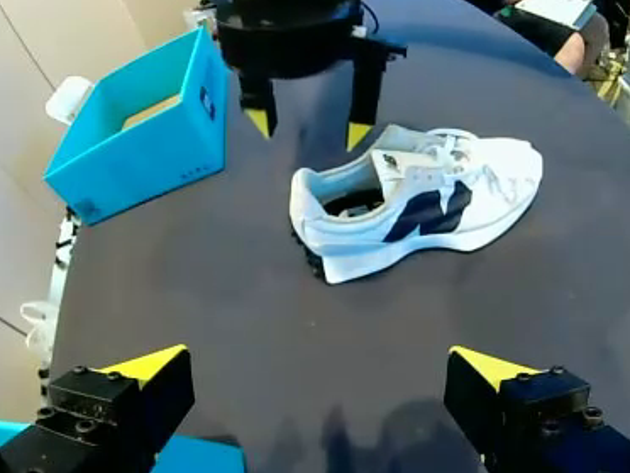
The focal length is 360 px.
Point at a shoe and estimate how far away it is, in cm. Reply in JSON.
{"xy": [451, 190], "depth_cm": 32.7}
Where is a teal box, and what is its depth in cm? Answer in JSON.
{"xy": [105, 170], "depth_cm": 49.9}
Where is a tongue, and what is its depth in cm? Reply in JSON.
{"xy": [390, 165], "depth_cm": 32.4}
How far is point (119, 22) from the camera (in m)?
2.145
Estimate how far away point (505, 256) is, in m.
0.347
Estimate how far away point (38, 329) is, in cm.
114.5
